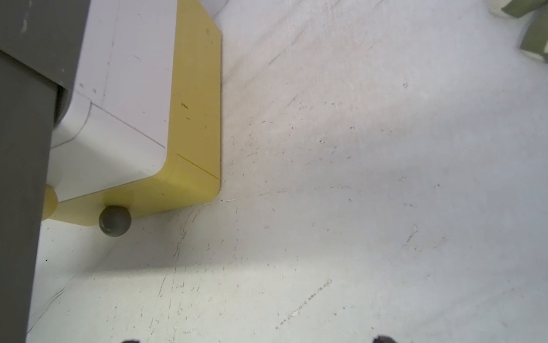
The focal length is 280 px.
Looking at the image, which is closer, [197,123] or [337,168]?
[337,168]

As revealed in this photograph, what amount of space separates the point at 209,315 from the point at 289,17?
282mm

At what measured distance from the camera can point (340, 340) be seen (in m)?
0.191

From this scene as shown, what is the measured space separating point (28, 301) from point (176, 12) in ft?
0.791

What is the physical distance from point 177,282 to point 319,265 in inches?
5.35

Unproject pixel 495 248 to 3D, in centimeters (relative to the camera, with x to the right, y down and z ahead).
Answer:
(13.1, 4.4, 17.8)

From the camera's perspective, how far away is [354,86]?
251mm

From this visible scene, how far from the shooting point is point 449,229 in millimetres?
190

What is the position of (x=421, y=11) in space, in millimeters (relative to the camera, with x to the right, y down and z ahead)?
(118, -119, 248)

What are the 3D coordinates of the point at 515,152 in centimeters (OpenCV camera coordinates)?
(15.0, -1.0, 19.1)

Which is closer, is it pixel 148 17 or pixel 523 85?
pixel 523 85

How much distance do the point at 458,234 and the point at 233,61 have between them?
25.8 cm

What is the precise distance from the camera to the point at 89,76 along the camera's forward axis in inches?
6.38

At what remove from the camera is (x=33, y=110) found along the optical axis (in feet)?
0.431

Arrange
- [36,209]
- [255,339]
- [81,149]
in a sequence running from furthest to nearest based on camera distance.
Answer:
[255,339] > [81,149] > [36,209]

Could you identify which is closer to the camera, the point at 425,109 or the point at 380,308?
the point at 380,308

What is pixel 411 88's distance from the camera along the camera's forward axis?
23.1 cm

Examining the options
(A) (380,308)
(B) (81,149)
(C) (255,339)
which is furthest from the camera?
(C) (255,339)

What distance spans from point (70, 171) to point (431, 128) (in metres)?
0.260

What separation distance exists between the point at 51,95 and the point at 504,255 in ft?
0.876

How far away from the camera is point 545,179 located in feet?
0.593

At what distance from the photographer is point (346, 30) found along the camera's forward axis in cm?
27.2

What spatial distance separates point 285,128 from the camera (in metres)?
0.265
